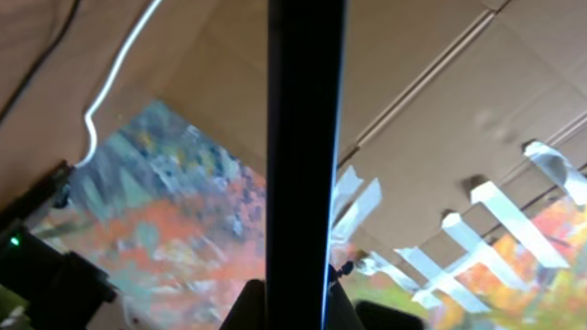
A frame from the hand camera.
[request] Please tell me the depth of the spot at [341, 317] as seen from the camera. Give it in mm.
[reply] 73 mm
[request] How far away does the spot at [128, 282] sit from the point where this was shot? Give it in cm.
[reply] 137.3 cm
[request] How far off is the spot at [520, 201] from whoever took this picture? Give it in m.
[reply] 1.013 m
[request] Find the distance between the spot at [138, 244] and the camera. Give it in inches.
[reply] 50.3 in
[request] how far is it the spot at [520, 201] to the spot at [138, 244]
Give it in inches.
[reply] 41.8 in
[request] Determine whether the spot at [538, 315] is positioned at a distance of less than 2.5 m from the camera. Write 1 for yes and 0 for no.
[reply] 1
